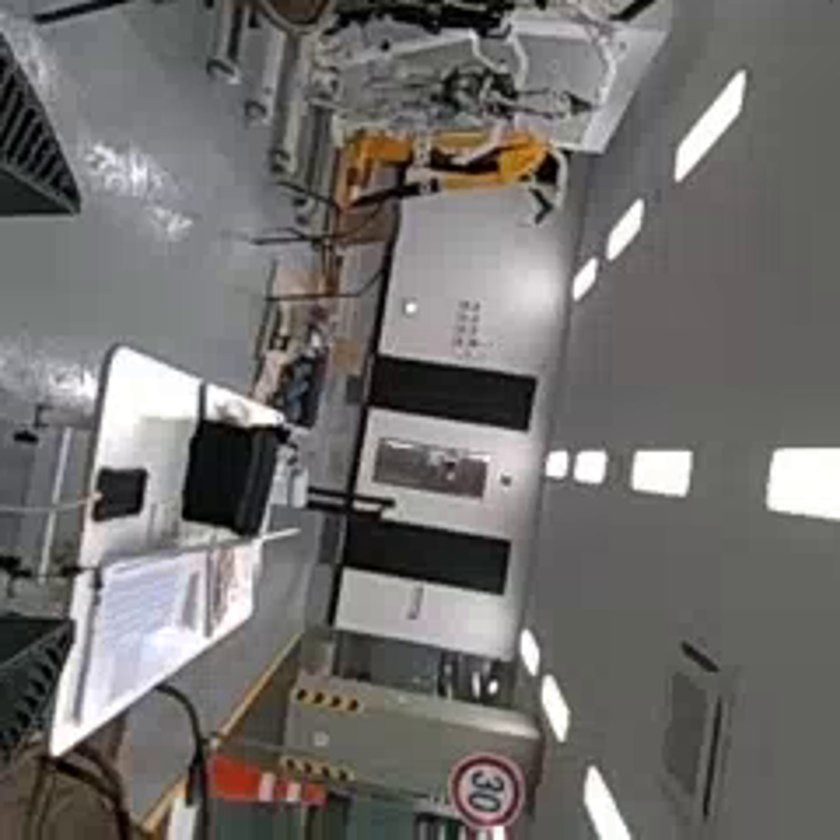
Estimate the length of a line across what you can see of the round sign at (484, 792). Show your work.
Actual size ≈ 41.7 cm
Endpoints: (453, 792), (523, 792)
Apparent size = 523 - 453 = 70 px
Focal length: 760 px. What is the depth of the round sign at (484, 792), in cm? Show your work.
Depth = focal length * actual size / apparent size = 760 * 41.7 / 70 = 452.7 cm
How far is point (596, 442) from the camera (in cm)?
732.5
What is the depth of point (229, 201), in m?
3.627
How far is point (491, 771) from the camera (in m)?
4.509
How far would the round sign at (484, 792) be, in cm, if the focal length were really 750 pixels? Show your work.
Depth = focal length * actual size / apparent size = 750 * 41.7 / 70 = 446.8 cm
